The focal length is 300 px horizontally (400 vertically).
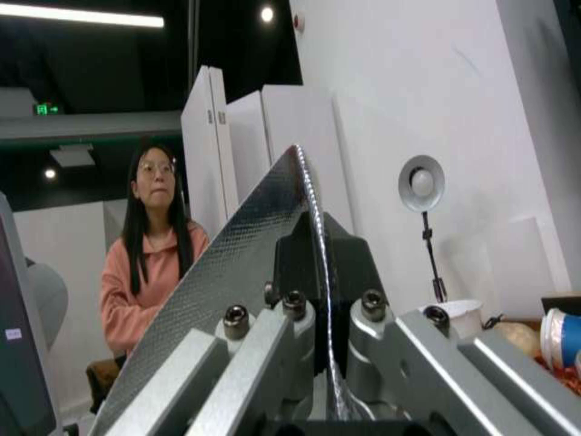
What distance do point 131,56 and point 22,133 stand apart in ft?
4.808

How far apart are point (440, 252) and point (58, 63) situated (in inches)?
172.82

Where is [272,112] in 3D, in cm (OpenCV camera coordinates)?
(-9.5, -43.1, 153.4)

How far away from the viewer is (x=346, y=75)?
1593mm

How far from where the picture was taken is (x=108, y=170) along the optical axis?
5223mm

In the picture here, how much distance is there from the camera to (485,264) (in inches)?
38.73

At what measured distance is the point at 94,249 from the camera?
10.622 feet

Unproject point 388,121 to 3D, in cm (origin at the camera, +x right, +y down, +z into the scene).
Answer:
(44.5, -34.8, 134.3)

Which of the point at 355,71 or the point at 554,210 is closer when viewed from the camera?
the point at 554,210

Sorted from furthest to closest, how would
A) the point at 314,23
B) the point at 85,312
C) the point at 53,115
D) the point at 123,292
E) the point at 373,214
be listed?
1. the point at 53,115
2. the point at 85,312
3. the point at 314,23
4. the point at 373,214
5. the point at 123,292

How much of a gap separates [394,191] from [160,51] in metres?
3.685

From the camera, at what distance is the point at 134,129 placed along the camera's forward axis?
4074mm

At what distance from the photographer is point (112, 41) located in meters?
3.506

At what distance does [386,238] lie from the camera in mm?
1440

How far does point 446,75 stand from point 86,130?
430.1cm

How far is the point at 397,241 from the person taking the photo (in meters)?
1.368

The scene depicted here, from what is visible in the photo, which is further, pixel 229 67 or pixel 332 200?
pixel 229 67

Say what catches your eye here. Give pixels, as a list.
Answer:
- food delivery bag [242,267]
